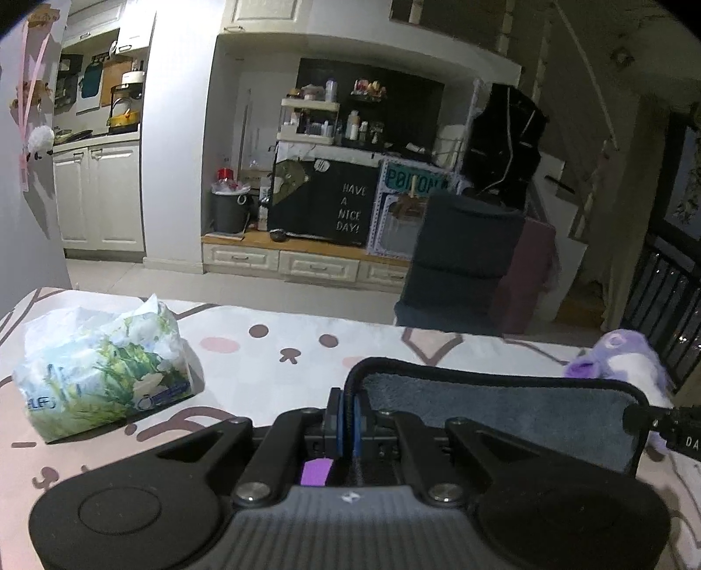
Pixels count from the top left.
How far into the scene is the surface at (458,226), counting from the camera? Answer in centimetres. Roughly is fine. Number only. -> 98
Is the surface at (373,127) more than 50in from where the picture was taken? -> yes
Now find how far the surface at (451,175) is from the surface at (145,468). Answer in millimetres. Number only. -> 1953
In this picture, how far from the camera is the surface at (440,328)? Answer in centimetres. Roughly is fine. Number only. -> 108
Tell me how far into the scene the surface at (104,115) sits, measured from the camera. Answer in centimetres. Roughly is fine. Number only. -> 158
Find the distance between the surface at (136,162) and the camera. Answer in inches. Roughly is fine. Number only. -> 60
